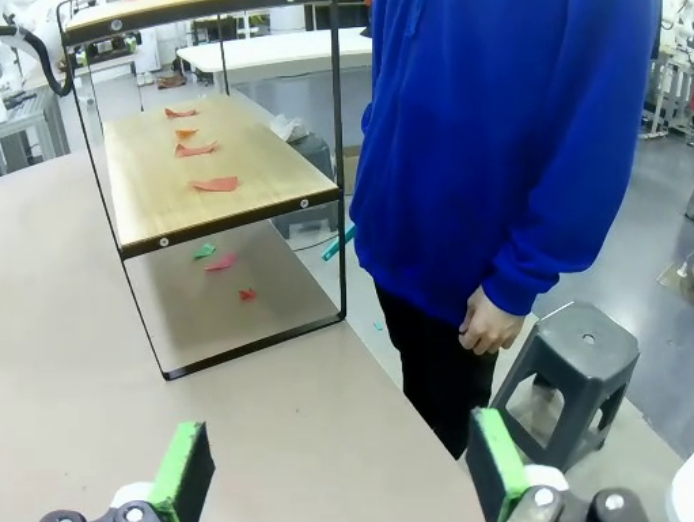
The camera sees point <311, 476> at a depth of 0.383m.
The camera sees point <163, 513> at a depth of 0.094m.
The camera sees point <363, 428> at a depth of 0.424m.
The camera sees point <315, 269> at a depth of 2.137m.
